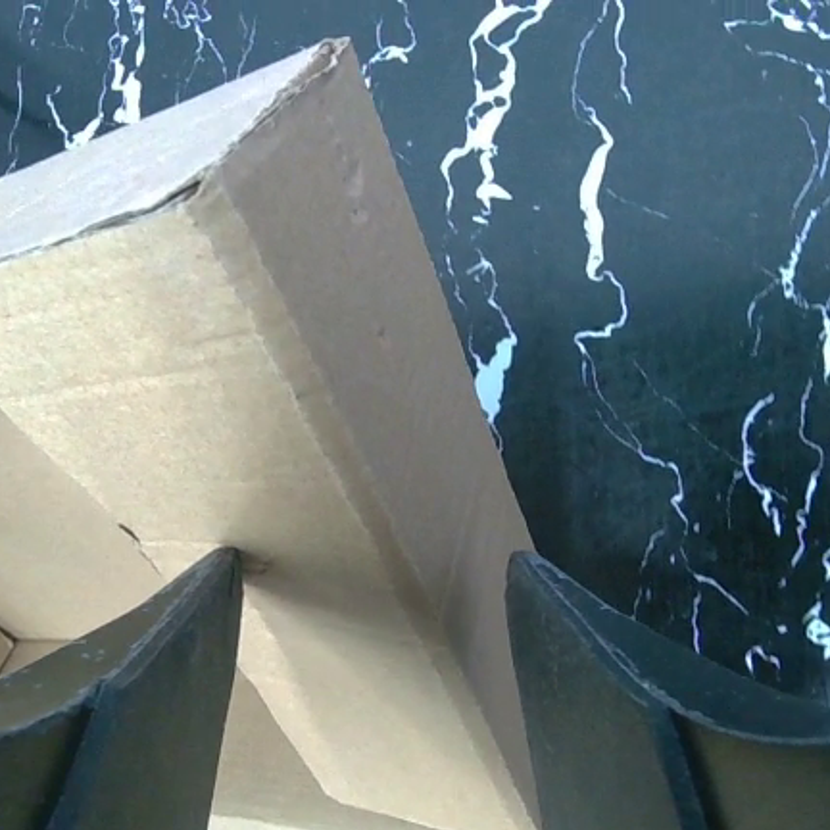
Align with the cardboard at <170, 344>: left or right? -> Left
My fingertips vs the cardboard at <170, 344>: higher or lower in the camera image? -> Lower
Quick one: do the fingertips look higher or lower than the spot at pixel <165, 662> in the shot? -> Higher
